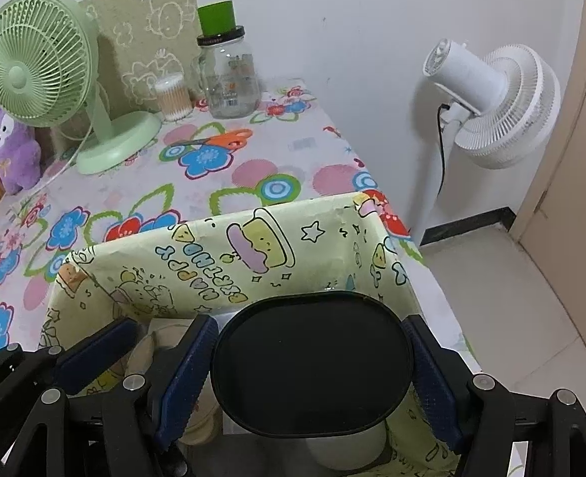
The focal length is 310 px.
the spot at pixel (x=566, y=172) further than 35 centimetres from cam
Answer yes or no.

Yes

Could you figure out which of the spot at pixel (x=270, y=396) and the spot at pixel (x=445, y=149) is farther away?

The spot at pixel (x=445, y=149)

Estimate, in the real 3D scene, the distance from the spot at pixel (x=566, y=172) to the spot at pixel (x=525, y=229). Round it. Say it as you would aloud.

Thirty-five centimetres

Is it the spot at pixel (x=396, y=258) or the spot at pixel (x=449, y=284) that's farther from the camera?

The spot at pixel (x=449, y=284)

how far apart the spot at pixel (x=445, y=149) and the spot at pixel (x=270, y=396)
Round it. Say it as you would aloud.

Sixty-four centimetres

